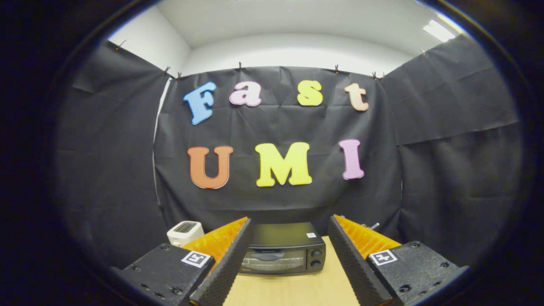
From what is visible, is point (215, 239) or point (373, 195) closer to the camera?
point (215, 239)

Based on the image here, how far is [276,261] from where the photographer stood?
15.36 inches

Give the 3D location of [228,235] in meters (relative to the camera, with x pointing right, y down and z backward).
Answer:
(-0.038, 0.075, -0.107)

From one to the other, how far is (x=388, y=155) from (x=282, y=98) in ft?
3.042

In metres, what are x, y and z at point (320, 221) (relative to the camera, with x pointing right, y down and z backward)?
(0.297, 0.498, -0.868)

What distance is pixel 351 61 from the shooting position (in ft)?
3.884

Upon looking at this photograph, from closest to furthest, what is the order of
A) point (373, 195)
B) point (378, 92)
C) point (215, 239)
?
point (215, 239) < point (373, 195) < point (378, 92)

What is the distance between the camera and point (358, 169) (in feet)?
3.003

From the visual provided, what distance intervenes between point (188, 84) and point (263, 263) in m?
1.500

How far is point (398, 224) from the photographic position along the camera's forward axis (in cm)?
77.4

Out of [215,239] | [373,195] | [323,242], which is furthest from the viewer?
[373,195]

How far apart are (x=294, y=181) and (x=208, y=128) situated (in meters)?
0.714

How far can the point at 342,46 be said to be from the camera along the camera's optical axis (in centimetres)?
122.6

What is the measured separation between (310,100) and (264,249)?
43.37 inches

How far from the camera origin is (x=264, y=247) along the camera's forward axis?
1.381 feet

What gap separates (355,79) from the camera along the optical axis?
3.704 feet

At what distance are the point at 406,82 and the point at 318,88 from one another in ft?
2.511

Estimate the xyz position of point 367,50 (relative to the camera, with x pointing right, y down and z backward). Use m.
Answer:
(1.060, -1.432, -1.193)

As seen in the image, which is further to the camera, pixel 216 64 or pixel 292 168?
pixel 216 64

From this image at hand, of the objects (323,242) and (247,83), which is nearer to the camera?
(323,242)

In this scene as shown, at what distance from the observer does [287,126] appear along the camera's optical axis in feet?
3.431

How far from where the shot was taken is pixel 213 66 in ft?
3.863

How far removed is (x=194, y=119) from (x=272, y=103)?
596 mm
